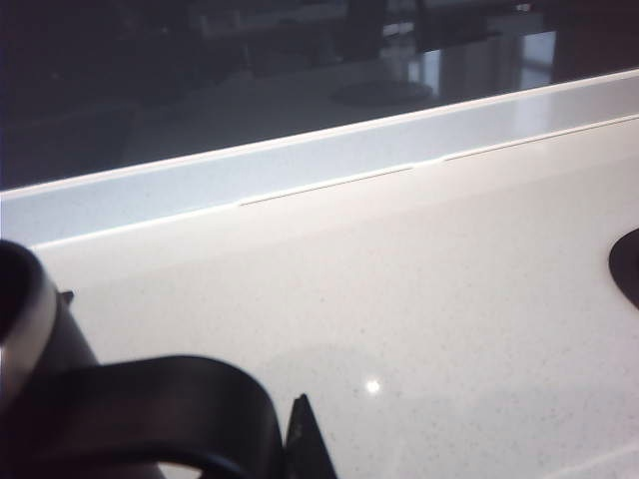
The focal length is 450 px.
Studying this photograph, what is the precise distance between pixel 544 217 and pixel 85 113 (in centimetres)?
41.0

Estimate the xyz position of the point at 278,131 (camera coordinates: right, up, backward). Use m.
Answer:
(-0.049, 0.110, -0.469)

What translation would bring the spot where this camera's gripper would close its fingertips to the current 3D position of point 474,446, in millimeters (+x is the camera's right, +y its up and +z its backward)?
(73, -52, -100)

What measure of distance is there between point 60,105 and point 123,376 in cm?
41.7

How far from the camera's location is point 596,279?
0.291m

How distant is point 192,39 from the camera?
1.362 feet

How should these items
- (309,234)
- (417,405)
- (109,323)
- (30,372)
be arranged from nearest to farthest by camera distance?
1. (30,372)
2. (417,405)
3. (109,323)
4. (309,234)

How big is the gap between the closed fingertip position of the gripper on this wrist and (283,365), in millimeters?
161

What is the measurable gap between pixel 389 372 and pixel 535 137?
0.410 meters

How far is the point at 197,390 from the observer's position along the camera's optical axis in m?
0.065

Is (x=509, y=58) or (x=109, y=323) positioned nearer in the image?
(x=109, y=323)

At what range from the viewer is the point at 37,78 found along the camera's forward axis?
391 millimetres

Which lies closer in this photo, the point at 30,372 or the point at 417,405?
the point at 30,372

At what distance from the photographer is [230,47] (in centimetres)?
42.7

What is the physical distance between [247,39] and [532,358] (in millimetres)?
363

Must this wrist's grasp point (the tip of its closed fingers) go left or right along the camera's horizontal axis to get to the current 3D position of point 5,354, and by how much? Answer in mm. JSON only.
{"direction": "left", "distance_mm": 34}

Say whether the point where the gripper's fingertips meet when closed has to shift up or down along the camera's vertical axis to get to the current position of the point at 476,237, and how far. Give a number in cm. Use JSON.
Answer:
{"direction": "up", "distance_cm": 3.8}

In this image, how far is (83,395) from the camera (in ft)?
0.215

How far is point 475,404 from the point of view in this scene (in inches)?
8.48

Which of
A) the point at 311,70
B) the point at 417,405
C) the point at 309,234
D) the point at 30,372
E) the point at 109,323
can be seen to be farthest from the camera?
the point at 311,70

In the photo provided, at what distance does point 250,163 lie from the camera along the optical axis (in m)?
0.450

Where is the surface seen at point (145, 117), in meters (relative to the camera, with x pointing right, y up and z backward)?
(-0.169, 0.114, -0.428)

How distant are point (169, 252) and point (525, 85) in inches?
16.99

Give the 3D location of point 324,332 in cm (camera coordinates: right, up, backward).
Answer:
(0.0, -5.7, -27.3)

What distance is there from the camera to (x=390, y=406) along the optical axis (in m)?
0.220

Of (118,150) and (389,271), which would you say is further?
(118,150)

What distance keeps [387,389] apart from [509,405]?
0.187 feet
